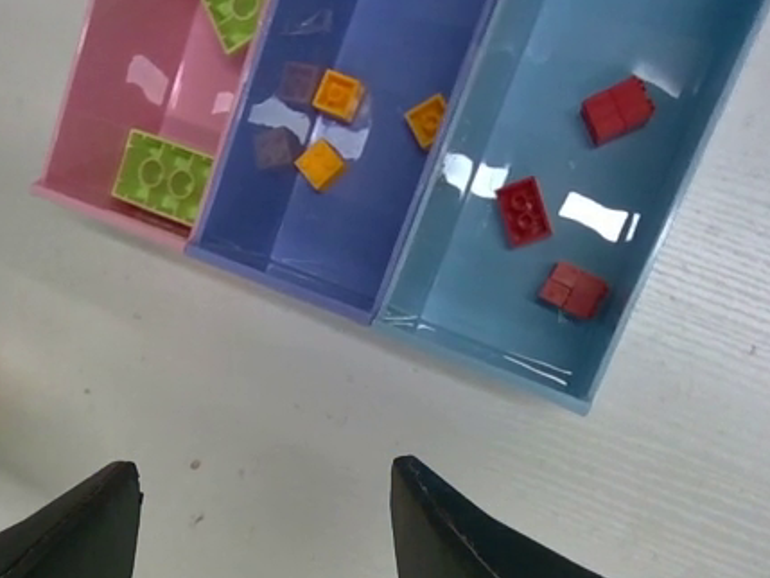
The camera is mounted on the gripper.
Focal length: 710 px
Does a rightward nudge carry the lime green brick at x=164, y=178 away from the centre or toward the centre of the image?
Toward the centre
If the image is split into two equal columns numbered 0 and 1 from the right, which holds the lime green brick at x=164, y=178, column 0 or column 1?
Column 1
